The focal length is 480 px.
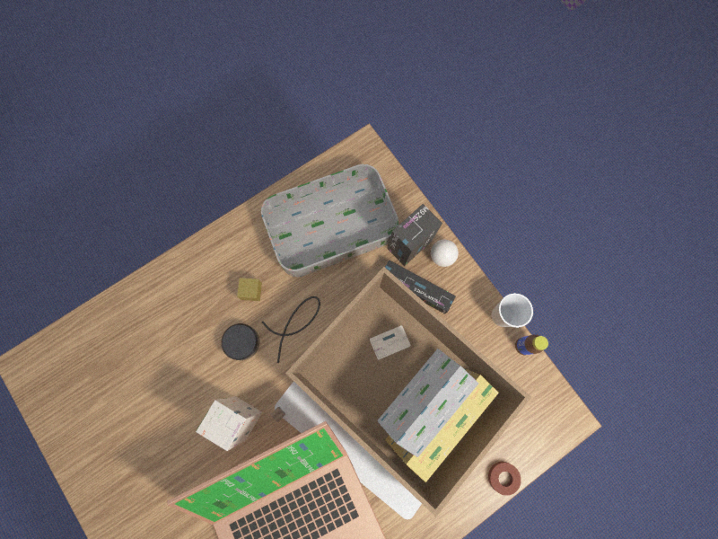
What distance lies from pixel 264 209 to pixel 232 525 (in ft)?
2.36

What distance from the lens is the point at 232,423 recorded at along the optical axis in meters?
0.94

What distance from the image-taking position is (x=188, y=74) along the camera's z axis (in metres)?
2.18

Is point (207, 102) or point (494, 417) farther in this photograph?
point (207, 102)

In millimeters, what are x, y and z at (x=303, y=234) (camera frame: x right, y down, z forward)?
(-139, -87, 1216)

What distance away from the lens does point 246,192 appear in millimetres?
2064

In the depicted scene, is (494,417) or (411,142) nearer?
(494,417)

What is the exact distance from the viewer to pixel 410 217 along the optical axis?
107.6 centimetres

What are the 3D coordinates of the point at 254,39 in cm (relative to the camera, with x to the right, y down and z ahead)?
(-48.2, -105.8, 222.8)

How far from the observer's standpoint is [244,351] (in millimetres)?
1119

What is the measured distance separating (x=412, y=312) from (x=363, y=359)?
16.2 centimetres

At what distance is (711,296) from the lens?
2002mm

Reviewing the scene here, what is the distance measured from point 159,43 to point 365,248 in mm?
1711

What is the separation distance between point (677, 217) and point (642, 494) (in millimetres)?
1140

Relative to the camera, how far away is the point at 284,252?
3.953ft

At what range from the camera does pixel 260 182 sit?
6.808 ft

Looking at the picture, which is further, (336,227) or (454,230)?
(454,230)
